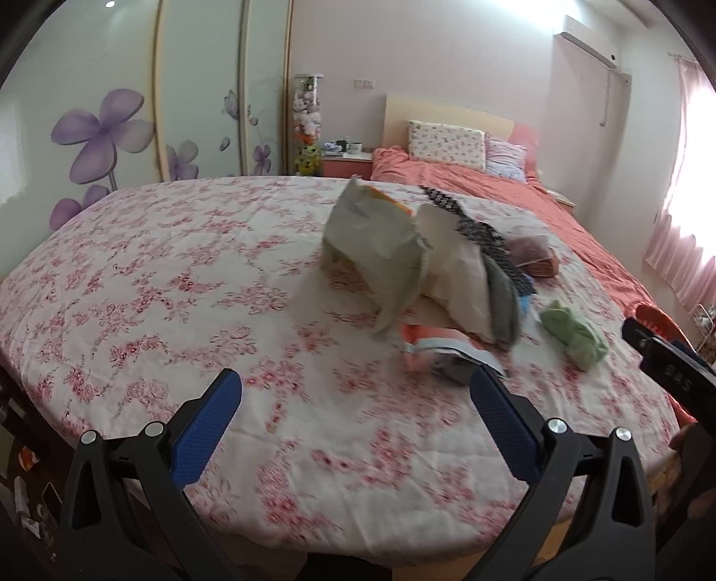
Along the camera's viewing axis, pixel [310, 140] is 208.8 cm out.
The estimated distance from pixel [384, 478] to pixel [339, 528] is 3.9 cm.
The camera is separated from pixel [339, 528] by 10.2 cm.
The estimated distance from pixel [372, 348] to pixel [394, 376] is 2.9 cm.
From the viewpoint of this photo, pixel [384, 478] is 12.8 cm away.
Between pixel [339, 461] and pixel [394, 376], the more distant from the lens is pixel [394, 376].
